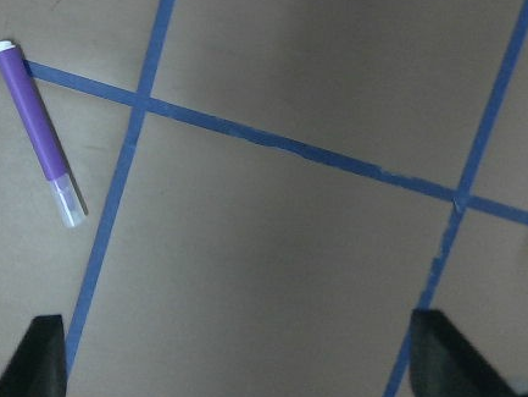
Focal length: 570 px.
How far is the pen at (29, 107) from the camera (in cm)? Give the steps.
True size ≈ 13.6 cm
Edges: (2, 42), (79, 224)
Size in pixels = √((79 − 2)² + (224 − 42)²) = 198 px
Distance = focal length × true size ÷ size in pixels = 570 × 13.6 ÷ 198 = 39.2 cm
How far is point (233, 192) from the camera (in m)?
0.41
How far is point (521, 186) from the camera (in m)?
0.41
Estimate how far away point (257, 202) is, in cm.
40.9
